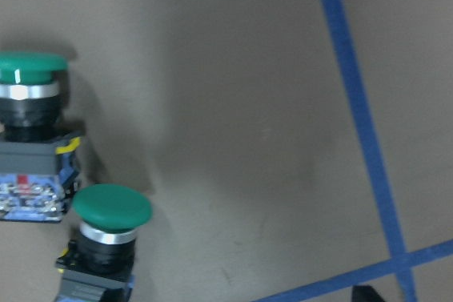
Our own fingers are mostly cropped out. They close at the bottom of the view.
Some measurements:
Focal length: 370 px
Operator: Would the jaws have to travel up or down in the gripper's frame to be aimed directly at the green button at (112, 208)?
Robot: up
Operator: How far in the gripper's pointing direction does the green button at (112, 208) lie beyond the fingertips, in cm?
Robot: 2.1
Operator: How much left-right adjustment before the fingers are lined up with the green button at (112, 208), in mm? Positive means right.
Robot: -58
